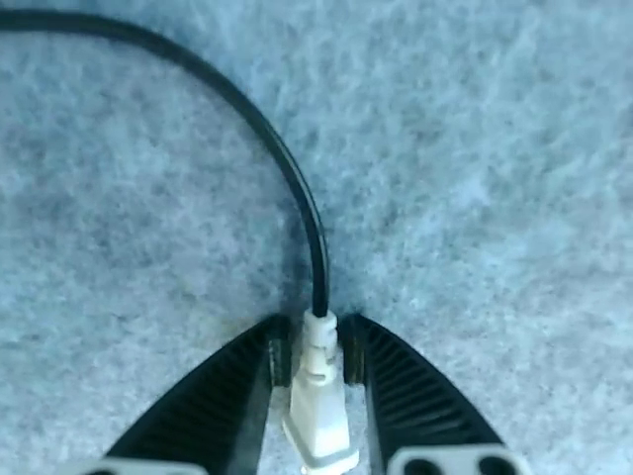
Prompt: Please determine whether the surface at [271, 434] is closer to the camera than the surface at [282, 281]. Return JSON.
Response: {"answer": false}

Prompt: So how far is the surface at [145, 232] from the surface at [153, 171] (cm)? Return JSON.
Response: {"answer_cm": 1.7}

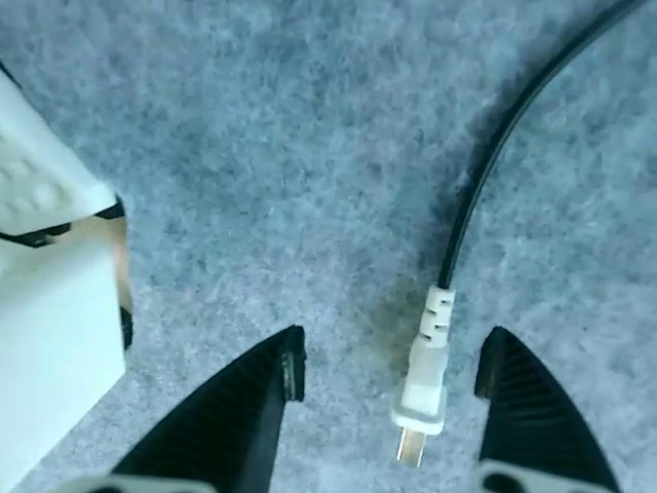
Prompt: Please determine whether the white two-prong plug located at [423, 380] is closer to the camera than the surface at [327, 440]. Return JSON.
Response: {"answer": true}

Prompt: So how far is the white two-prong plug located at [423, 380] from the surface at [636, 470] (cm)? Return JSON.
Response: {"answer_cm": 8.7}

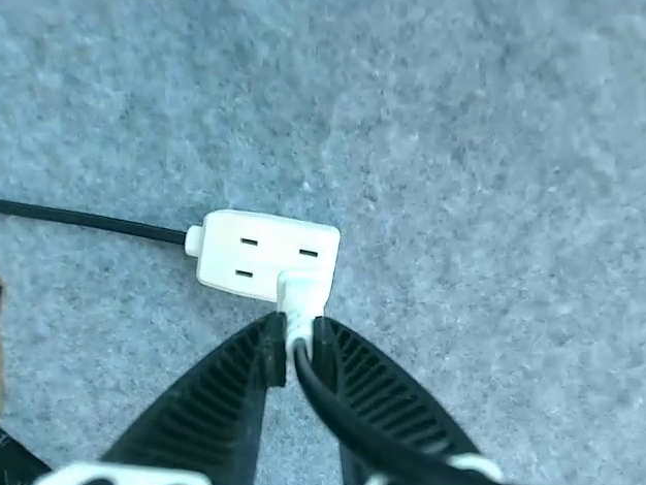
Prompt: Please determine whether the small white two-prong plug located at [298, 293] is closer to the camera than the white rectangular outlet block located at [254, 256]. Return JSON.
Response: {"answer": true}

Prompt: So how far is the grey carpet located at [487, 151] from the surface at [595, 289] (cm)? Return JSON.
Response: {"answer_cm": 7.3}

